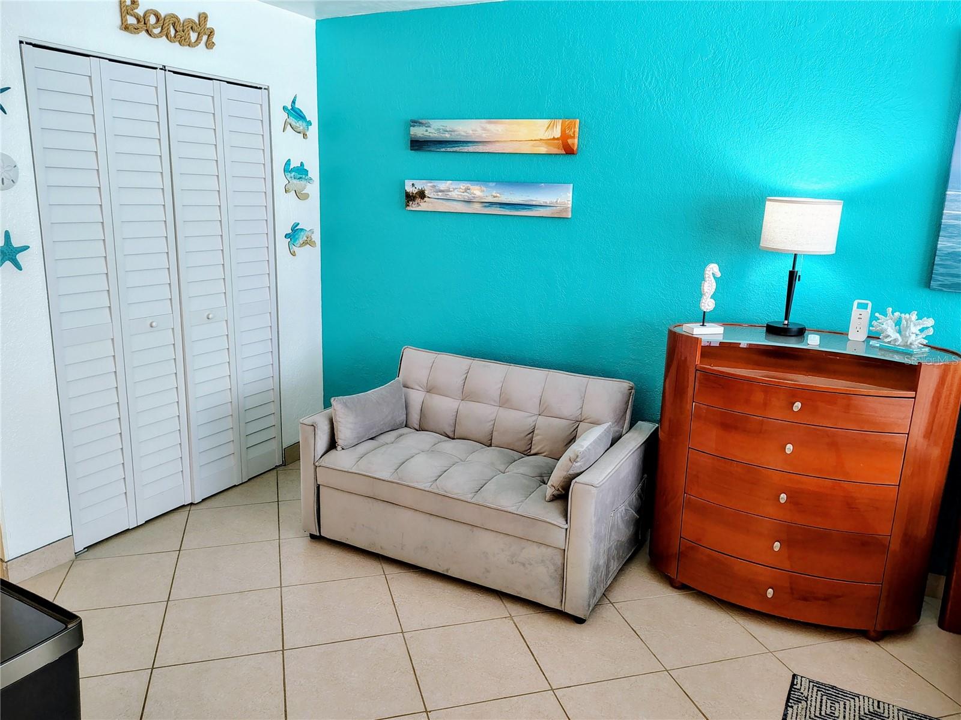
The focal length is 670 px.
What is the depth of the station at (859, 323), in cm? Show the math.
Opposite edges: (863, 300), (856, 341)
Actual span ≈ 16.1 cm
Span in the image = √((863 − 856)² + (341 − 300)²) = 42 px
Depth = focal length × actual span ÷ span in the image = 670 × 16.1 ÷ 42 = 256.8 cm
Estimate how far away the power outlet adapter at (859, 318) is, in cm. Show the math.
Opposite edges: (862, 299), (856, 341)
Actual span ≈ 16.1 cm
Span in the image = √((862 − 856)² + (341 − 299)²) = 42 px
Depth = focal length × actual span ÷ span in the image = 670 × 16.1 ÷ 42 = 256.8 cm
